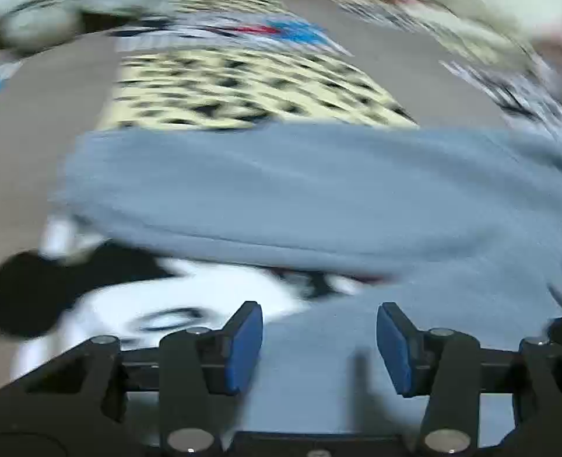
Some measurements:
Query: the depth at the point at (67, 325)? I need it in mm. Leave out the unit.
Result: 195
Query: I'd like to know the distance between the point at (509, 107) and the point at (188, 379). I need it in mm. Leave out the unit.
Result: 579
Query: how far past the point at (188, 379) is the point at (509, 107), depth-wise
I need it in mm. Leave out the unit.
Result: 435
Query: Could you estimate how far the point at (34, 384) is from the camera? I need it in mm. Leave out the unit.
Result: 74
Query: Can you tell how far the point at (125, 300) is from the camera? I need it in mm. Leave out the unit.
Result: 212
